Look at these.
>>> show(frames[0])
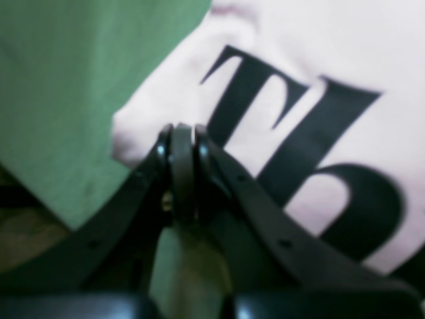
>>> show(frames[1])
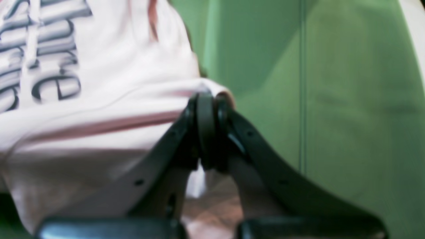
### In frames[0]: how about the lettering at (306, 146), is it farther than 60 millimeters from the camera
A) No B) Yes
B

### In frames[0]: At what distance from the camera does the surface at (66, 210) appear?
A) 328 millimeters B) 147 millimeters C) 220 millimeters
B

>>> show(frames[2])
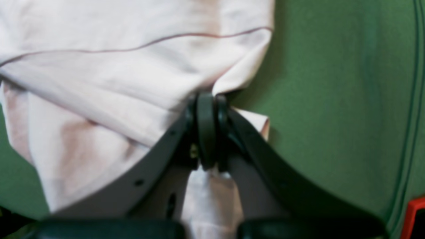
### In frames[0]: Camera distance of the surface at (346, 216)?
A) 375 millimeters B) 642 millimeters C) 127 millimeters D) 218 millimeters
C

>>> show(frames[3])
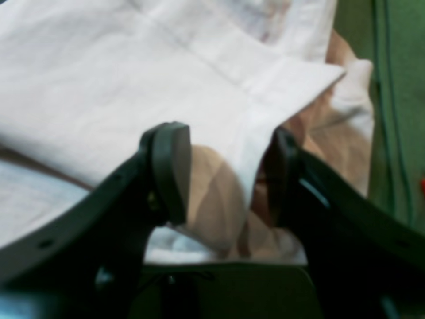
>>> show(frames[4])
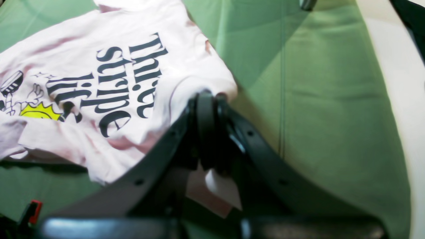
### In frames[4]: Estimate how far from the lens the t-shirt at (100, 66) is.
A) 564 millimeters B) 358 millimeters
B

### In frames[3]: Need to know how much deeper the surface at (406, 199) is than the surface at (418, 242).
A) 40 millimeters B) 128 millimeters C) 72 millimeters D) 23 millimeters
C

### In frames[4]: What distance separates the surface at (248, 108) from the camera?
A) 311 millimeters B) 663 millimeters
A

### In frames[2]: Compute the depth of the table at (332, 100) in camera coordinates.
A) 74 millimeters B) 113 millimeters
B

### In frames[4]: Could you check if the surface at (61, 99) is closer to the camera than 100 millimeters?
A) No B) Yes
A

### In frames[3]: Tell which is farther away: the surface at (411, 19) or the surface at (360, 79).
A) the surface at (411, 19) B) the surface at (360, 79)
A

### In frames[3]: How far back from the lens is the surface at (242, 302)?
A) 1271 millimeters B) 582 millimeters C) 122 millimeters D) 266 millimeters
C

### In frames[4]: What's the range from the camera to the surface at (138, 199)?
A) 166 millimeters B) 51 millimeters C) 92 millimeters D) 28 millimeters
B

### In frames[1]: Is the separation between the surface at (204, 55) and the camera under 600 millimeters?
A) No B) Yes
B

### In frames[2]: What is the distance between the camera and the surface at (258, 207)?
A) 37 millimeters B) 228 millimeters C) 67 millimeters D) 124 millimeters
C

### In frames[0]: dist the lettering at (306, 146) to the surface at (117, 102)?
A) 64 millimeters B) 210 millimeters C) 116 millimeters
C

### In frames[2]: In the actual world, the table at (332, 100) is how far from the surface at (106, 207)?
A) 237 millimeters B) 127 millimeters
B

